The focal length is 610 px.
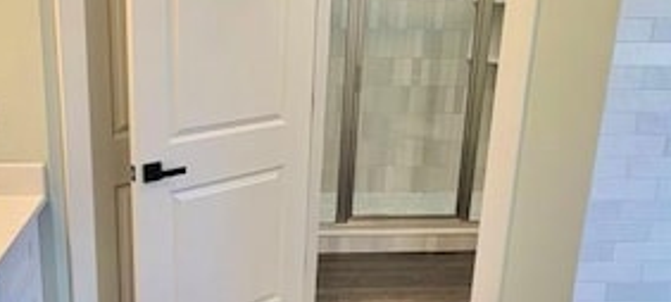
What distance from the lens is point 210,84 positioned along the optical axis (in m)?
1.97

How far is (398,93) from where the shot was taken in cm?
354

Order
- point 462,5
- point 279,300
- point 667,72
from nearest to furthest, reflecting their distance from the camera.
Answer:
1. point 667,72
2. point 279,300
3. point 462,5

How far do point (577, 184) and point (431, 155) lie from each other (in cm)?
191

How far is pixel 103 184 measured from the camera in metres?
1.98

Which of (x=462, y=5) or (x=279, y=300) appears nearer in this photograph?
(x=279, y=300)

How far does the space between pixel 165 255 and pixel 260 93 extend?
649mm

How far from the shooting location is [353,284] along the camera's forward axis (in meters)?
3.22

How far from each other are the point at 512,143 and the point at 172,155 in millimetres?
1043

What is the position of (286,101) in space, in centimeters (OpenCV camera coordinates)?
(-19, -19, 225)

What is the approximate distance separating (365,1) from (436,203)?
1.29 m

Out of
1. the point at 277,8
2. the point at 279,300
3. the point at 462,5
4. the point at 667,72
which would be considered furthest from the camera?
the point at 462,5

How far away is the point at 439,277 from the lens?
3378 mm

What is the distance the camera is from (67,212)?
5.95ft

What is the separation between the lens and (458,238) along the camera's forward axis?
3.71 m

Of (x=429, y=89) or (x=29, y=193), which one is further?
(x=429, y=89)

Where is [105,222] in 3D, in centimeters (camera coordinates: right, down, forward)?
(-80, 25, 202)

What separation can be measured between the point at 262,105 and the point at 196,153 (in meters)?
0.32

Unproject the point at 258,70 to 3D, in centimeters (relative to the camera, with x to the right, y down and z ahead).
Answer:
(-28, -29, 211)

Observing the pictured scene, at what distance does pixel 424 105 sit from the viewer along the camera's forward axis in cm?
359

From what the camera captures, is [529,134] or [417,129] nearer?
[529,134]

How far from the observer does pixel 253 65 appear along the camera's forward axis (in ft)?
6.85

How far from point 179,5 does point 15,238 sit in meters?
0.83
